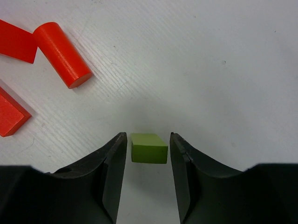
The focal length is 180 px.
The gap between the jaw tips and the pale green block seen at (149, 148) is about 0.024 metres.
